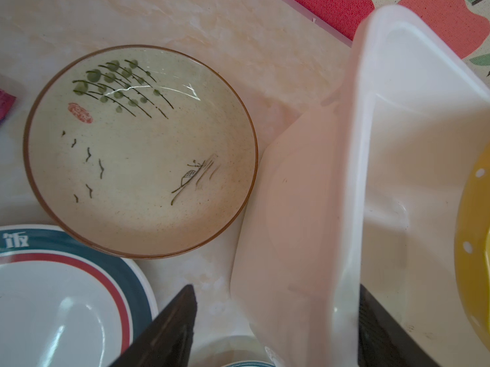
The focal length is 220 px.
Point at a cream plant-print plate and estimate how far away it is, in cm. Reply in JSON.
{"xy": [141, 153], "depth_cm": 20.8}
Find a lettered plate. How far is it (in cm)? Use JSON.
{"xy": [59, 302], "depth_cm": 16.6}
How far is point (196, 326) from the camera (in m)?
0.209
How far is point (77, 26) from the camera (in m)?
0.209
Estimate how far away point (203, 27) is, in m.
0.267
